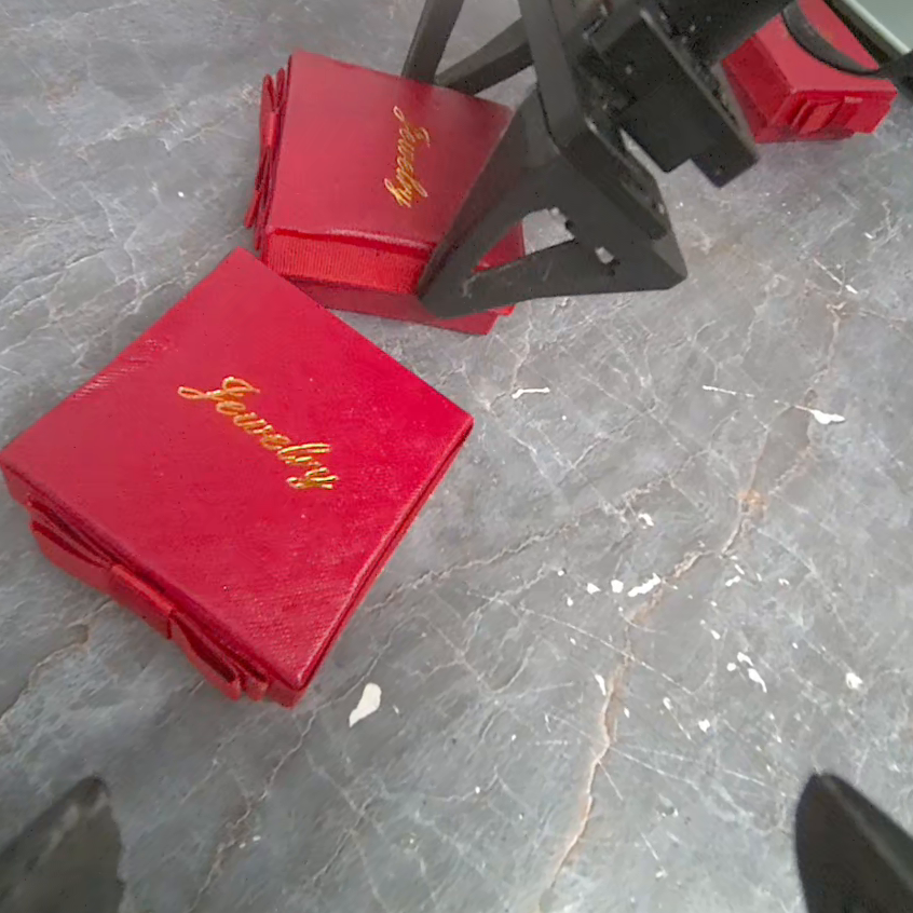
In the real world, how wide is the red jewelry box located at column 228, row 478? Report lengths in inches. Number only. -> 3.2
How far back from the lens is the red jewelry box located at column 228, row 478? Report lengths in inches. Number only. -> 6.9
